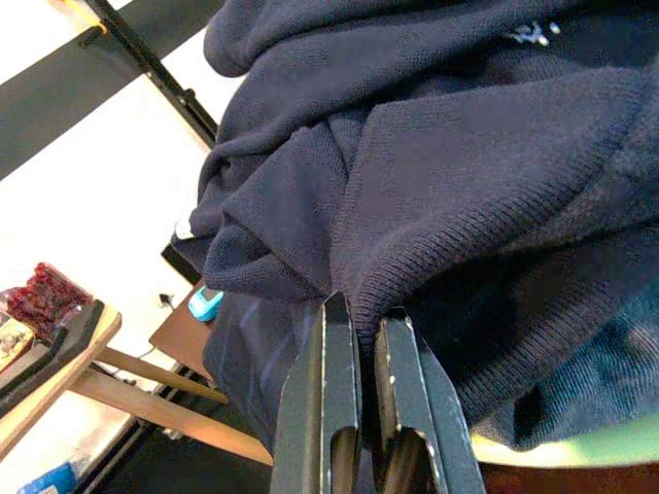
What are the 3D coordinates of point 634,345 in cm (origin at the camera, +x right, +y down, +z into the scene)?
(7.5, 2.5, 10.4)

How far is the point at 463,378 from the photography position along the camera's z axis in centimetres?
9.6

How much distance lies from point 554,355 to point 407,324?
1.39 inches

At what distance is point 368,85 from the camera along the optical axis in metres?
0.149

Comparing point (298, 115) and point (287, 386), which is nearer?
point (287, 386)

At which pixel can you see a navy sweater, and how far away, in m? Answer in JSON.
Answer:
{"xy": [495, 207], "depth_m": 0.081}

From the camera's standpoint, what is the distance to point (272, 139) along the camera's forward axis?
185 mm

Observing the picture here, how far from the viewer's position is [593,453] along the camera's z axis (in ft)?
0.424

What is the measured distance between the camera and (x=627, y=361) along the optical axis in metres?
0.105

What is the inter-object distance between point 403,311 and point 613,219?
4.5cm

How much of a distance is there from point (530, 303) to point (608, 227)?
22 millimetres

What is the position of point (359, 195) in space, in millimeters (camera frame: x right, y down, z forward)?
(8, -15, 120)

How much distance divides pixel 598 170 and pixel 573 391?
5.9 centimetres

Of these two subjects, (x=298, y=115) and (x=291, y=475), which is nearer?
(x=291, y=475)

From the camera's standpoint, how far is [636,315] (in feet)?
0.346

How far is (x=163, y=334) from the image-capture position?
71.7cm

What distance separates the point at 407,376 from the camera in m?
0.073
